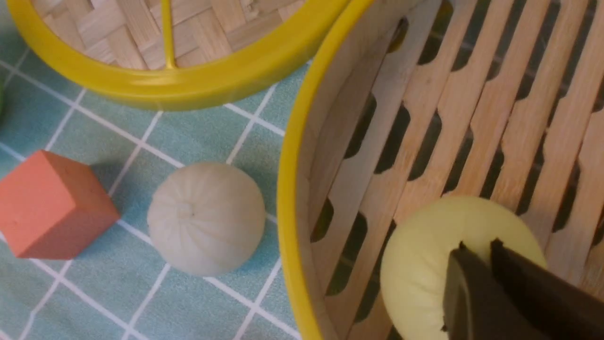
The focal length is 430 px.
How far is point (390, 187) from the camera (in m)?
0.175
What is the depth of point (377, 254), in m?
0.170
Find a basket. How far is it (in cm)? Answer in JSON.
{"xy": [428, 119], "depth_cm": 17.9}
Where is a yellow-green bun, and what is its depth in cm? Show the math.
Location: (470, 220)
Endpoints: (386, 309), (514, 214)
Span in the image = sqrt((514 - 386)**2 + (309 - 214)**2) = 159 px
Physical span ~ 5.0 cm
Depth = focal length * physical span / span in the image = 430 * 5.0 / 159 = 13.5 cm
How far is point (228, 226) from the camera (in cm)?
17.2
